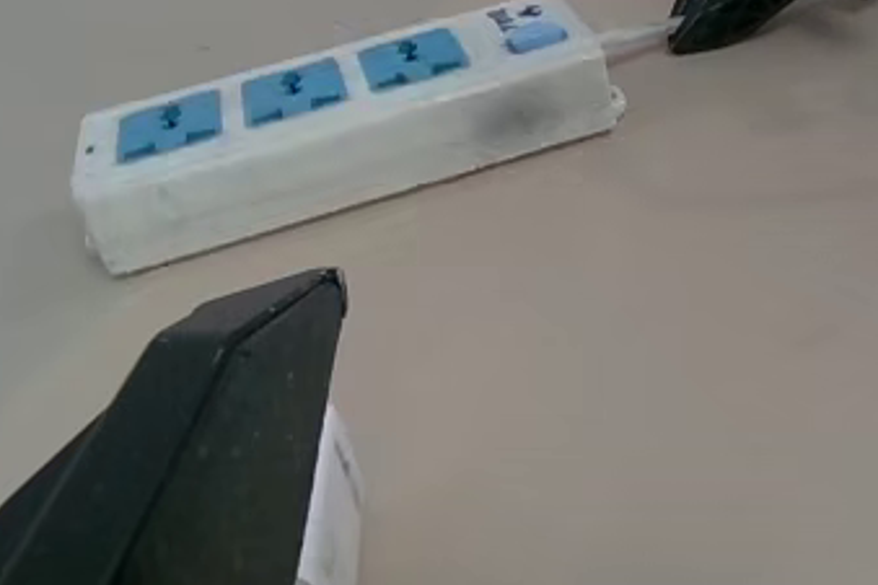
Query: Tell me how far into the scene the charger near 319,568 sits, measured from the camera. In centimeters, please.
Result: 20.3 centimeters
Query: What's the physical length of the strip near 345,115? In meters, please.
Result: 0.170 meters
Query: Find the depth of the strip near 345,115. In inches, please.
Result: 12.7 inches
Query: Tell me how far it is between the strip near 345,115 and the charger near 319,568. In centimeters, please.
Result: 16.0 centimeters
